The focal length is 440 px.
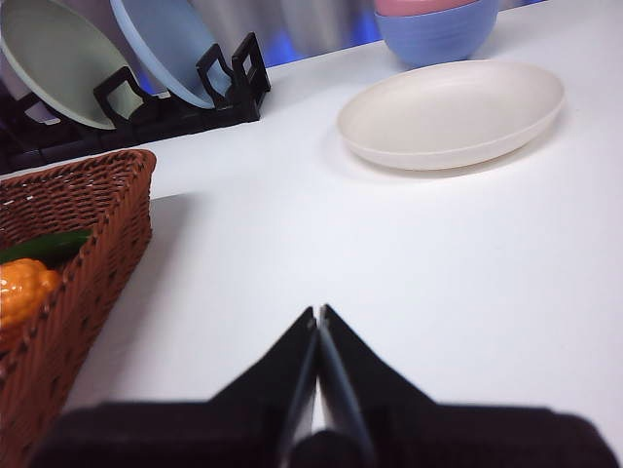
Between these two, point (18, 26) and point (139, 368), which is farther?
point (18, 26)

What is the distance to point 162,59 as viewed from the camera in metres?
0.509

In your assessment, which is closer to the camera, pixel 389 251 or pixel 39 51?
pixel 389 251

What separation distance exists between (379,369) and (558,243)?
0.738ft

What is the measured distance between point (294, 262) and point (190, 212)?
14.7cm

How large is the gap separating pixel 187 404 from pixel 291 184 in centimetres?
36.0

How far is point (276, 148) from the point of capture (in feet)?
1.580

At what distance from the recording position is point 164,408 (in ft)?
0.187

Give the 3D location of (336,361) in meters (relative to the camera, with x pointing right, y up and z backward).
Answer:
(0.004, -0.028, -0.095)

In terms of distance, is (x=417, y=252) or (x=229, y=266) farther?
(x=229, y=266)

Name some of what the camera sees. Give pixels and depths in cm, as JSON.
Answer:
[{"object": "dark green cucumber", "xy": [44, 247], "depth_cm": 33.9}, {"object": "glossy orange-yellow corn cob", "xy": [21, 287], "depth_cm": 26.5}]

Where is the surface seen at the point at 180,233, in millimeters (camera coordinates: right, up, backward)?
(-122, -1, -386)

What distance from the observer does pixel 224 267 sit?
33.3cm

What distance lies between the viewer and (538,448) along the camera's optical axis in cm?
5.3

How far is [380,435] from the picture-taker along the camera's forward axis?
64mm

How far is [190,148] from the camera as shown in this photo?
1.767 feet

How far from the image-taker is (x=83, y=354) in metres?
0.279

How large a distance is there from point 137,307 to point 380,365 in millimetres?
268
